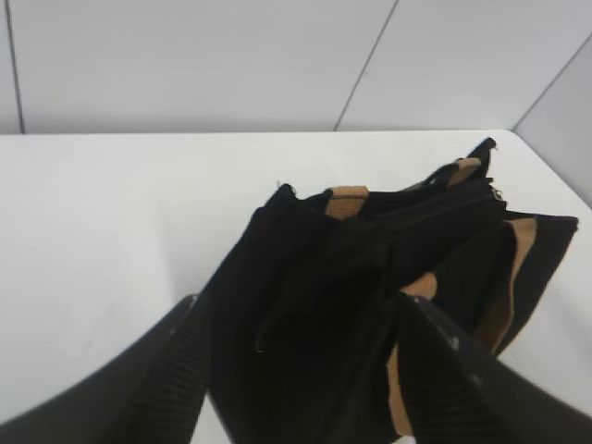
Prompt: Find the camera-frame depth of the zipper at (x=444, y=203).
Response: about 0.275 m

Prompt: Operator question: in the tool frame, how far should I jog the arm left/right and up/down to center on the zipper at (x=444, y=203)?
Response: right by 0.085 m / down by 0.020 m

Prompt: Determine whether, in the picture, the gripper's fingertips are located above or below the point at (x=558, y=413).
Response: above

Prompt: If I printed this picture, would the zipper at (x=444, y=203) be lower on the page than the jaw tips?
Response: no

